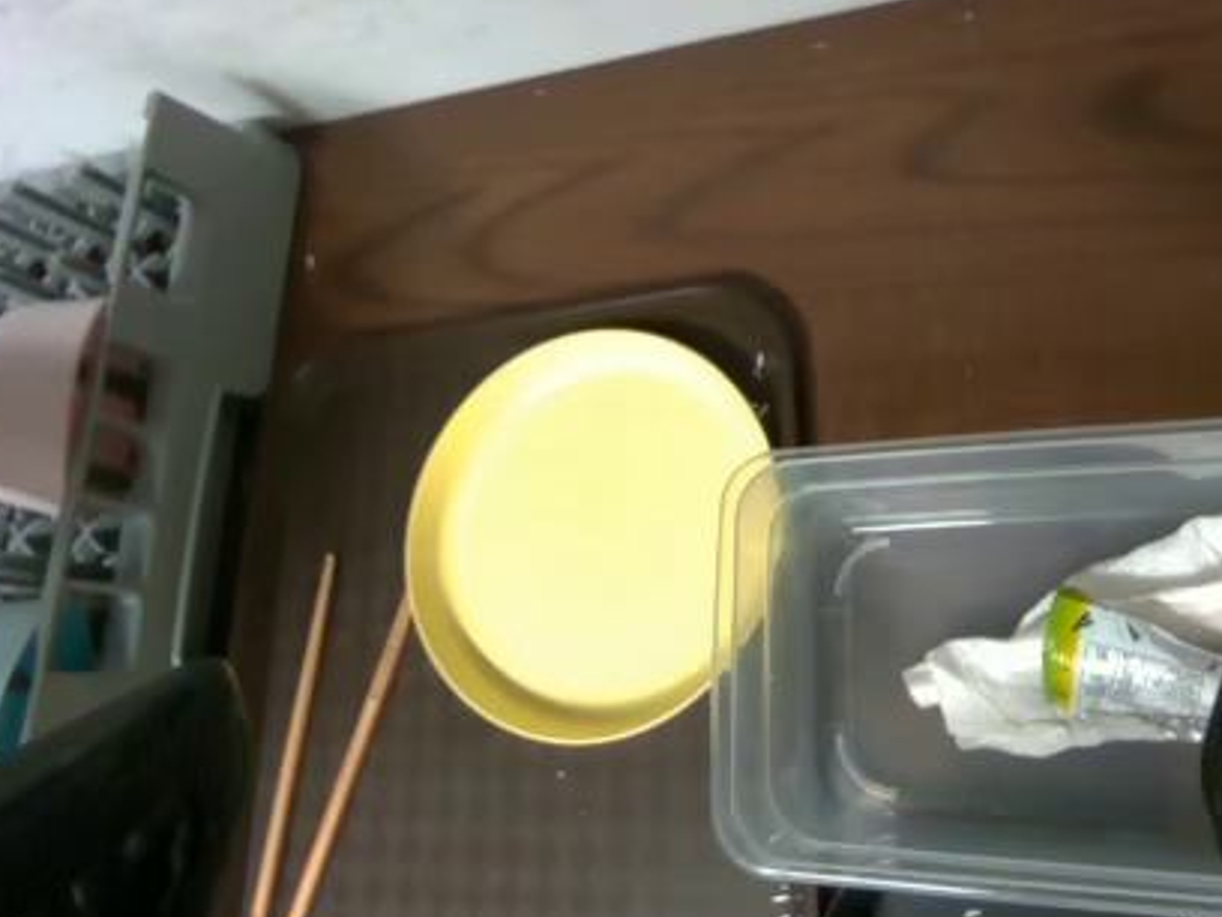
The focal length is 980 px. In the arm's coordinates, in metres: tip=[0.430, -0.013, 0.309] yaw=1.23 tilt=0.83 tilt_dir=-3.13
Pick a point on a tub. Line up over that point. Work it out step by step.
Tub: pixel (783, 726)
Spot straight below the gripper: (998, 740)
Error right in the image ≈ -0.063 m
Error up in the image ≈ 0.005 m
Image right, in the arm's axes = (cos(yaw), sin(yaw)) = (cos(1.23), sin(1.23)) = (0.334, 0.942)
Image up, in the arm's axes = (-sin(yaw), cos(yaw)) = (-0.942, 0.334)
Move = error right × image right + error up × image up = -0.063 × (0.334, 0.942) + 0.005 × (-0.942, 0.334) = (-0.026, -0.058) m
New position = tip + move = (0.430, -0.013) + (-0.026, -0.058) = (0.404, -0.071) m
Distance to move = √((-0.026)² + (-0.058)²) = 0.064 m
Lined up before moving (within 0.02 m)? 0.064 ≥ 0.02, so no
